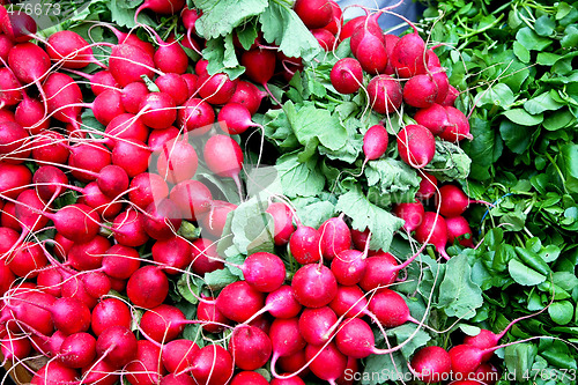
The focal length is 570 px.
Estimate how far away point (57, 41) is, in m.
0.389
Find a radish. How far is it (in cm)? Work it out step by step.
Location: (69, 50)
Edges: (47, 39), (103, 66)
Size in pixels = √((103 - 47)² + (66 - 39)²) = 62 px
True size ≈ 4.2 cm
Distance = focal length × true size / size in pixels = 570 × 4.2 / 62 = 38.6 cm
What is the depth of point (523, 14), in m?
0.448
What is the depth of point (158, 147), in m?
0.367
